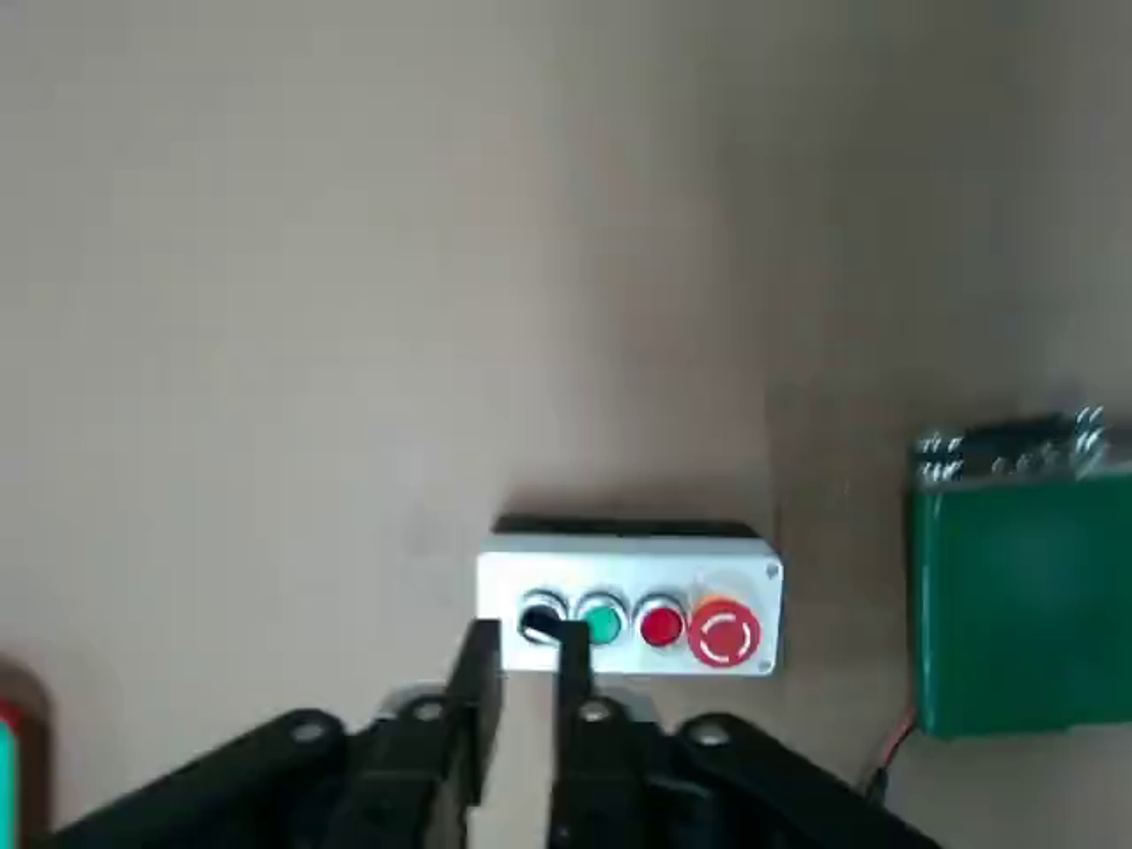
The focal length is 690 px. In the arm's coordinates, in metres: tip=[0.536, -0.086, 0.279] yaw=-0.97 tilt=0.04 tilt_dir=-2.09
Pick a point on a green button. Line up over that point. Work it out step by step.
Green button: at (604, 619)
Where the gripper would land: (556, 443)
Offset right in the image ≈ 0.026 m
Offset up in the image ≈ -0.086 m
Image right, in the arm's axes = (cos(yaw), sin(yaw)) = (cos(-0.97), sin(-0.97)) = (0.565, -0.825)
Image up, in the arm's axes = (-sin(yaw), cos(yaw)) = (0.825, 0.565)
Move = offset right × image right + offset up × image up = 0.026 × (0.565, -0.825) + (-0.086) × (0.825, 0.565) = (-0.056, -0.070) m
New position = tip + move = (0.536, -0.086) + (-0.056, -0.070) = (0.480, -0.156) m
Length of the move = √((-0.056)² + (-0.070)²) = 0.090 m
Already lined up (within 0.02 m)? 0.090 ≥ 0.02, so no
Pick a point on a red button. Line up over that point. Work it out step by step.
Red button: at (726, 632)
Where the gripper would land: (556, 443)
Offset right in the image ≈ 0.091 m
Offset up in the image ≈ -0.089 m
Image right, in the arm's axes = (cos(yaw), sin(yaw)) = (cos(-0.97), sin(-0.97)) = (0.565, -0.825)
Image up, in the arm's axes = (-sin(yaw), cos(yaw)) = (0.825, 0.565)
Move = offset right × image right + offset up × image up = 0.091 × (0.565, -0.825) + (-0.089) × (0.825, 0.565) = (-0.022, -0.125) m
New position = tip + move = (0.536, -0.086) + (-0.022, -0.125) = (0.514, -0.211) m
Length of the move = √((-0.022)² + (-0.125)²) = 0.127 m
Already lined up (within 0.02 m)? 0.127 ≥ 0.02, so no
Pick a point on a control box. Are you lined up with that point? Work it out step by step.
Control box: at (674, 596)
Where the gripper would land: (556, 443)
Offset right in the image ≈ 0.066 m
Offset up in the image ≈ -0.075 m
Image right, in the arm's axes = (cos(yaw), sin(yaw)) = (cos(-0.97), sin(-0.97)) = (0.565, -0.825)
Image up, in the arm's axes = (-sin(yaw), cos(yaw)) = (0.825, 0.565)
Move = offset right × image right + offset up × image up = 0.066 × (0.565, -0.825) + (-0.075) × (0.825, 0.565) = (-0.025, -0.097) m
New position = tip + move = (0.536, -0.086) + (-0.025, -0.097) = (0.511, -0.183) m
Length of the move = √((-0.025)² + (-0.097)²) = 0.100 m
Lined up (within 0.02 m)? 0.100 ≥ 0.02, so no
